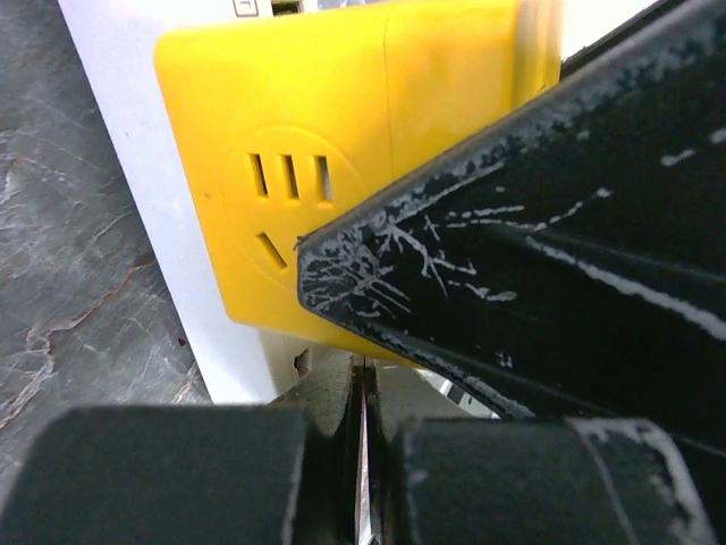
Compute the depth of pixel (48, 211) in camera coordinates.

Around 0.102 m

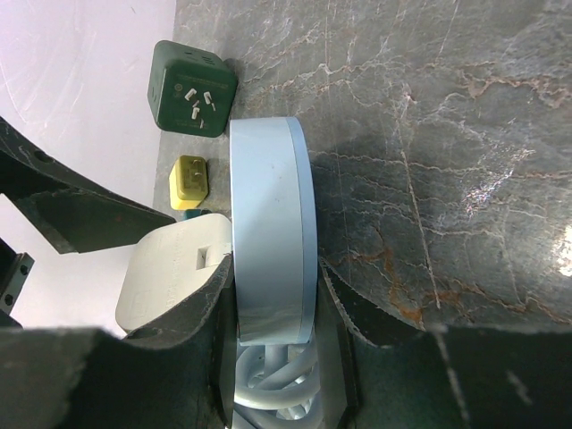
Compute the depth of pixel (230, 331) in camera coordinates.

Around 0.108 m

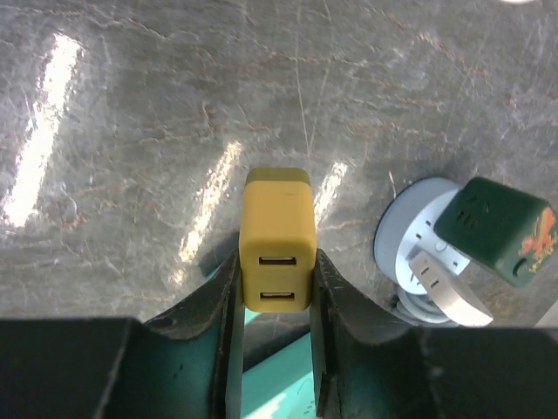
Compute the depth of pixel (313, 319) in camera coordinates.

Around 0.113 m

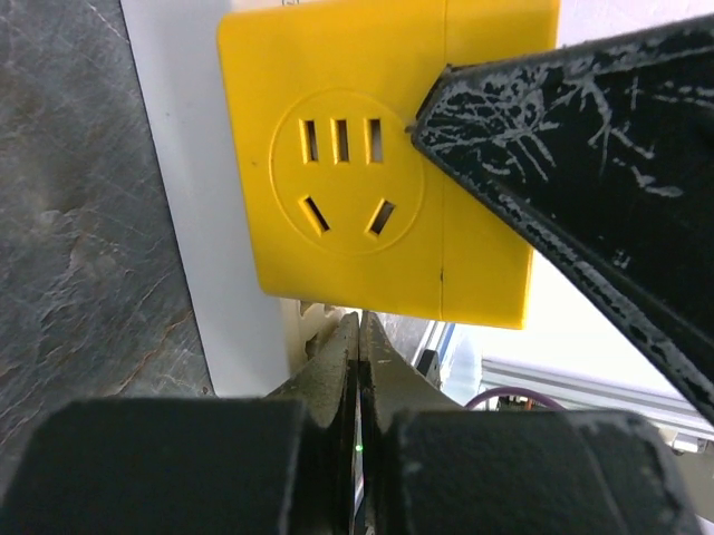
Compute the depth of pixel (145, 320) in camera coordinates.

Around 0.113 m

